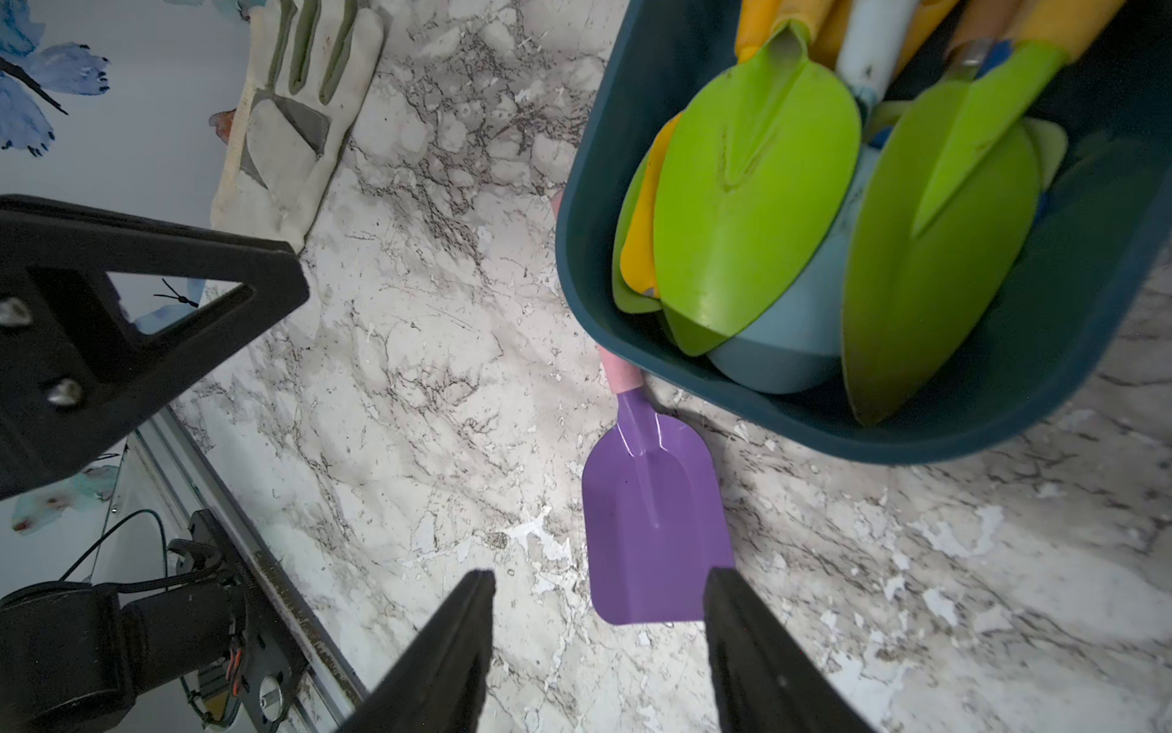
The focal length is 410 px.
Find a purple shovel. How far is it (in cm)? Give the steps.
Pixel: (657, 530)
Opposite edges: (583, 489), (716, 477)
Span in pixels = √((716 - 583)² + (489 - 477)²) = 134 px
Real span ≈ 6.7 cm
Distance = focal length × real span / span in pixels = 410 × 6.7 / 134 = 20.5 cm
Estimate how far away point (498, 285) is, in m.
0.26
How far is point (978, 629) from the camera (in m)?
0.15
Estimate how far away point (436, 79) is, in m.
0.30
